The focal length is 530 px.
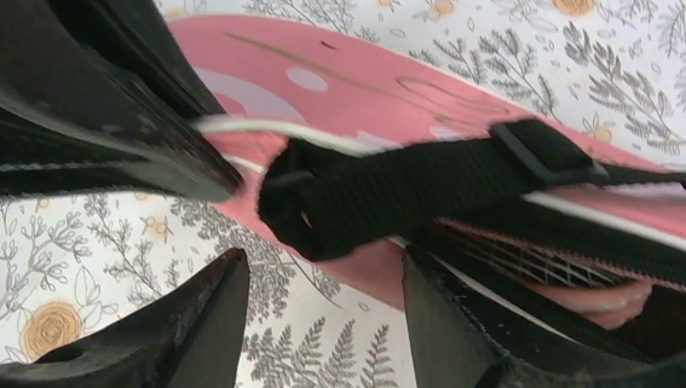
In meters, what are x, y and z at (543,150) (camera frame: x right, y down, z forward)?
(0.045, -0.010, 0.120)

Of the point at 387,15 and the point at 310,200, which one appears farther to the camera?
the point at 387,15

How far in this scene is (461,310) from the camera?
96 millimetres

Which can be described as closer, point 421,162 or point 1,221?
point 421,162

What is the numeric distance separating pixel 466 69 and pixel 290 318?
0.200 metres

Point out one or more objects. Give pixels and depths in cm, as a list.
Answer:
- strap (390, 190): 11.7 cm
- racket (547, 268): 14.1 cm

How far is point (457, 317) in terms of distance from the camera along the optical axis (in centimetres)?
9.3

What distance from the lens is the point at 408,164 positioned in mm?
118

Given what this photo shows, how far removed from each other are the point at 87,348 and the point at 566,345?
0.073 m

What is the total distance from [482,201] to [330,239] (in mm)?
35

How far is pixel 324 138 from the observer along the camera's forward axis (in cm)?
13.1

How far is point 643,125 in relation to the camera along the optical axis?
1.094ft

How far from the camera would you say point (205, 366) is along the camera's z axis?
0.098 metres

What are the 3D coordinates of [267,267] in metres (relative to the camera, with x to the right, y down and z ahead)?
(-0.047, 0.046, 0.323)

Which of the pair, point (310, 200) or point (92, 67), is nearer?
point (92, 67)

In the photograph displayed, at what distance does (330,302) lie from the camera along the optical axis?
31.3cm

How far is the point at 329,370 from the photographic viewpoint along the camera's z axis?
0.987 ft

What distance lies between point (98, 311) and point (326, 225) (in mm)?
261
